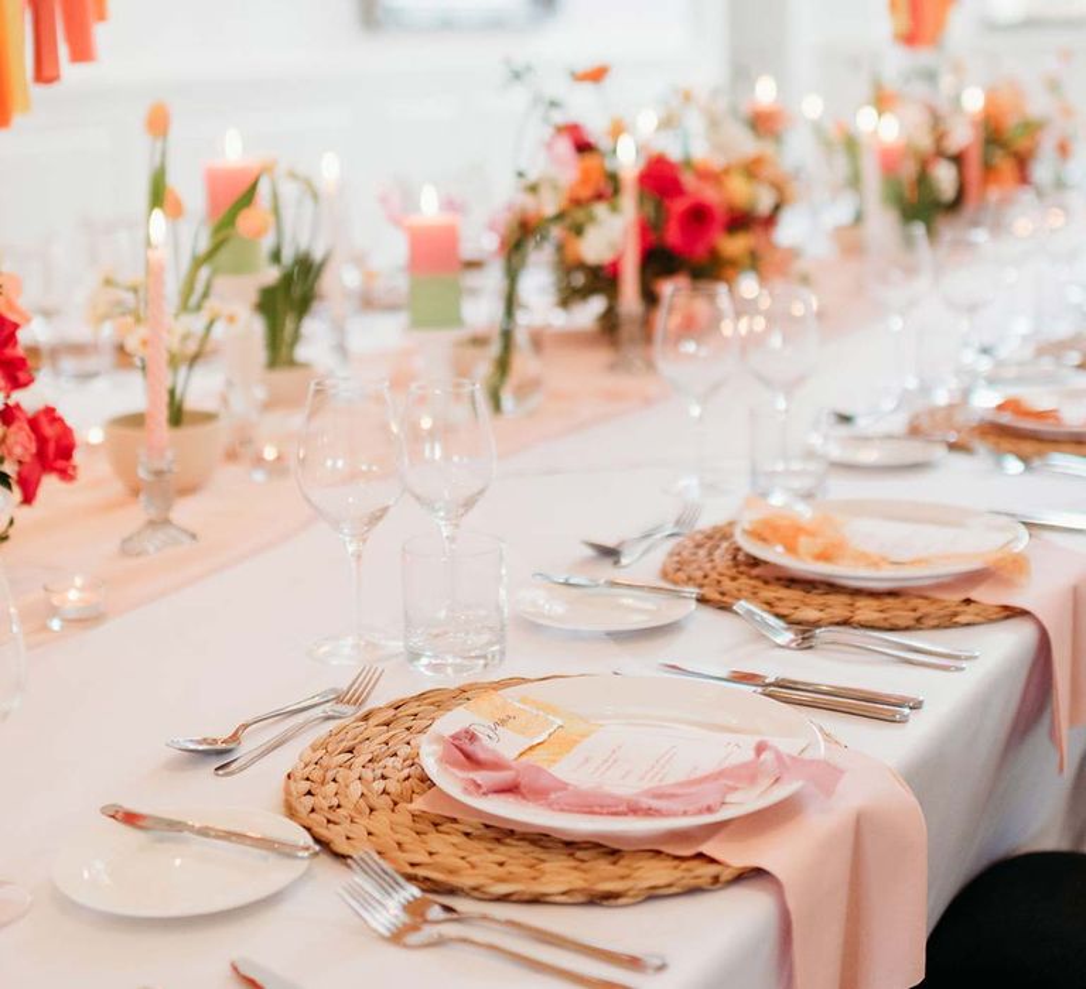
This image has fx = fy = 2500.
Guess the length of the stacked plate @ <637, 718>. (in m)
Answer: 0.25 metres
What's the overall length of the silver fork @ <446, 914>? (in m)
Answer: 0.19 metres
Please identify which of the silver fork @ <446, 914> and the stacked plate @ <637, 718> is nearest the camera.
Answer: the silver fork
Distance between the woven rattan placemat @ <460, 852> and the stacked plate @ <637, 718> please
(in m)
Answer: 0.22 metres
